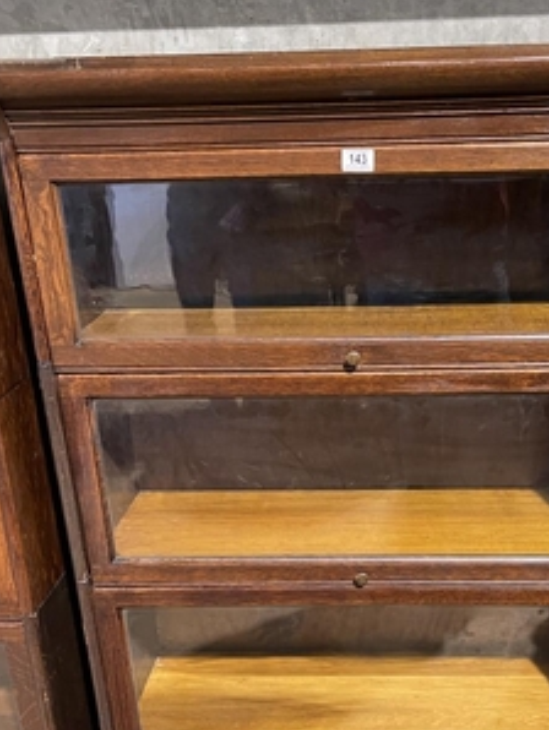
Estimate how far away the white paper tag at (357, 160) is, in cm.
101.2
